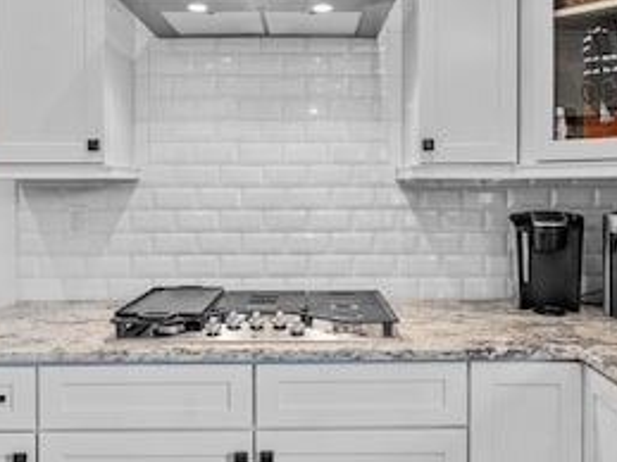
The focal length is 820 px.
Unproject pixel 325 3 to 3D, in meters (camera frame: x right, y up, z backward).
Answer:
(0.05, 0.65, -2.29)

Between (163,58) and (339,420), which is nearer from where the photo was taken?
(339,420)

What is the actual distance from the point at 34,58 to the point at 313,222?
1058 millimetres

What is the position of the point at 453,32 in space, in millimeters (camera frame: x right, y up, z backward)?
(437, 599, -2419)

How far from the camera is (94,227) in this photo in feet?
9.37

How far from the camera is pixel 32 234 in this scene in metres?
2.86

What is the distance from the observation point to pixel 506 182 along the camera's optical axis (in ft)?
9.23

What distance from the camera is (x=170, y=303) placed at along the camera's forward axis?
94.4 inches

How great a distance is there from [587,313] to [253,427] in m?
1.10

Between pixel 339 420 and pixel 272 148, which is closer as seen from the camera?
pixel 339 420

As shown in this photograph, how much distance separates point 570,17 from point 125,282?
169 centimetres

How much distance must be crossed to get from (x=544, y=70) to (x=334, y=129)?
79 cm

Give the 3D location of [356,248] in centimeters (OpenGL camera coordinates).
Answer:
(17, -6, -285)

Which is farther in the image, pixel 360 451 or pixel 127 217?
pixel 127 217

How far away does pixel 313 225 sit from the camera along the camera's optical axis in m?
2.85

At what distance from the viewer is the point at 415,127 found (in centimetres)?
250

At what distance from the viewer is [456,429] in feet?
6.81

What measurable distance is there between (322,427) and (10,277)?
53.7 inches

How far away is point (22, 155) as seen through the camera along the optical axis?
244 centimetres

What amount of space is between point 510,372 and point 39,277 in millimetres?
1660

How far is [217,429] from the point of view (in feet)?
6.84
